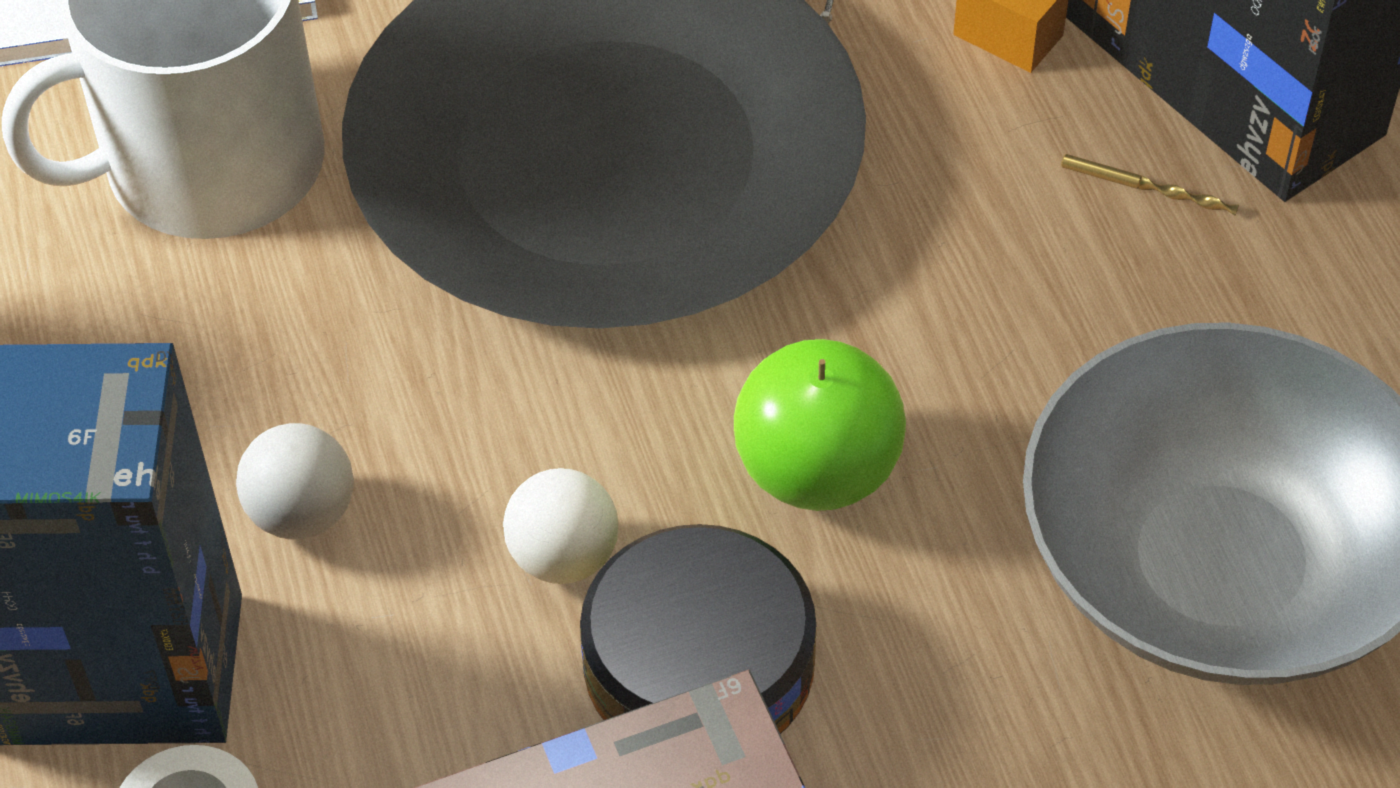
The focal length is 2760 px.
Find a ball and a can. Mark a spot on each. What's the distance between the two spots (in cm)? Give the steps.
Ball: pixel (295, 481), depth ≈ 102.1 cm
Can: pixel (697, 621), depth ≈ 98.9 cm
Offset in the image plane ≈ 15.6 cm
Depth offset = 102.1 − 98.9 = 3.2 cm
Total distance = √(offset in the image plane² + depth offset²) = √(15.6² + 3.2²) = 15.9 cm
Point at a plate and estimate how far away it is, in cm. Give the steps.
Pixel: (602, 150)
Opposite edges: (344, 164), (859, 164)
Apparent size = 859 − 344 = 515 px
Real size ≈ 21.1 cm
Depth = focal length × real size / apparent size = 2760 × 21.1 / 515 = 113.1 cm
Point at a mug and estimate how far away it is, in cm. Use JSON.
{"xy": [186, 121], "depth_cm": 108.3}
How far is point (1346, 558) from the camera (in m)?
1.034
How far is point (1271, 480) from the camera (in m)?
1.058
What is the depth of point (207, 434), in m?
1.083
